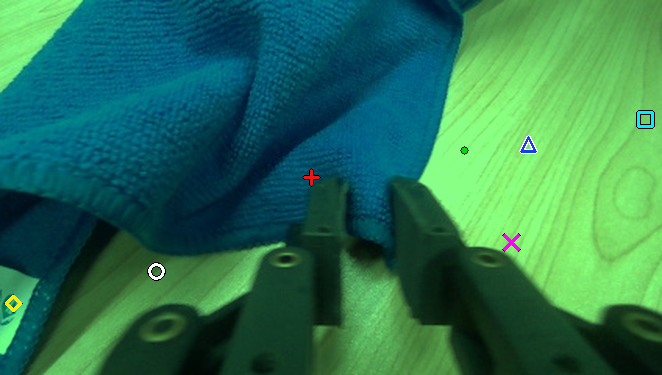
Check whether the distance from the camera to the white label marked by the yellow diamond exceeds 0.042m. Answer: yes
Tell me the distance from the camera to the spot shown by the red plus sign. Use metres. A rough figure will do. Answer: The spot shown by the red plus sign sits about 0.10m away.
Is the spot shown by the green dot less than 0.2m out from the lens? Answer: yes
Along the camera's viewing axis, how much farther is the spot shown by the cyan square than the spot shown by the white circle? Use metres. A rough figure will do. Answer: Close to 0.03m.
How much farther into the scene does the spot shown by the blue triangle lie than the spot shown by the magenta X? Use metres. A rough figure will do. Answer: By about 0.02m.
